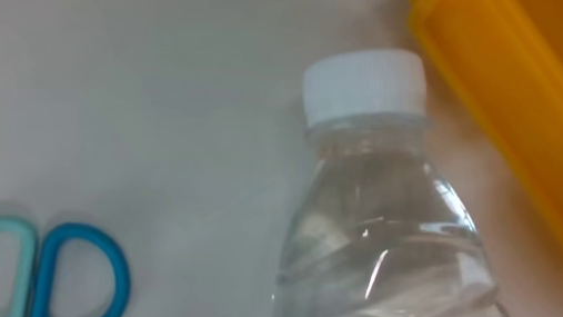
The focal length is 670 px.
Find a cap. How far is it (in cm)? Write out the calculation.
Location: (370, 81)
Endpoints: (304, 93), (424, 79)
Size in pixels = sqrt((424 - 304)^2 + (93 - 79)^2) = 121 px
Real size ≈ 3.3 cm
Distance = focal length * real size / size in pixels = 670 * 3.3 / 121 = 18.3 cm
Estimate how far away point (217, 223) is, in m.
0.202
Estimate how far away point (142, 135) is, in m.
0.205
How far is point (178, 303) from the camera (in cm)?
19.8
